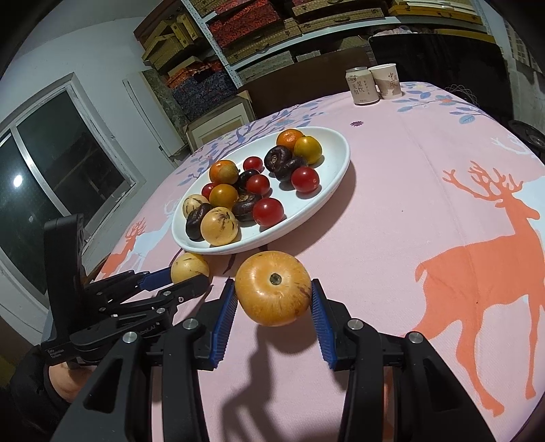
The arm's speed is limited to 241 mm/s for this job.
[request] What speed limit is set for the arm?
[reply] The arm's speed limit is 241 mm/s.
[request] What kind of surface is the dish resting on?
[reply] It rests on a table with a pink printed covering.
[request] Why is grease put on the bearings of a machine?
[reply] Grease reduces friction and wear so the parts turn smoothly.
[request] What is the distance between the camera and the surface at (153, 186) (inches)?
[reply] about 53.8 inches
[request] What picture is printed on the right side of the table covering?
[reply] An orange deer with antlers is printed there.
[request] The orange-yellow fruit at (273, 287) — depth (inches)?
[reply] about 4.1 inches
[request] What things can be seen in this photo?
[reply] There is a white dish of tomatoes and other round produce, a round yellowish item by the black gripper fingers, another black gripper, two cups or cans, and shelves with boxes.
